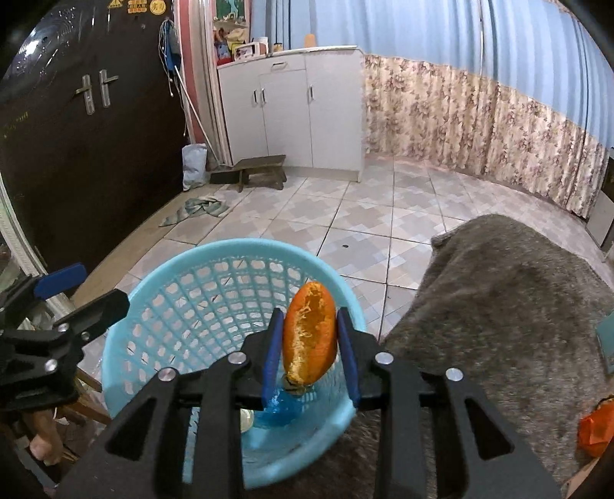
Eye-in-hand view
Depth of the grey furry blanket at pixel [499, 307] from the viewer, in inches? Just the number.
6.4

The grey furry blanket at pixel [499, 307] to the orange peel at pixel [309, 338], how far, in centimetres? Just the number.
18.8

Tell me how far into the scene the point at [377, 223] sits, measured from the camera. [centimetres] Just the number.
115.6

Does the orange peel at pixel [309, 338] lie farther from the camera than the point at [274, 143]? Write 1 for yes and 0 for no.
0

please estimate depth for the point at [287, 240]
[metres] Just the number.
1.091

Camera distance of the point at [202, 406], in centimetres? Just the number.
5.1

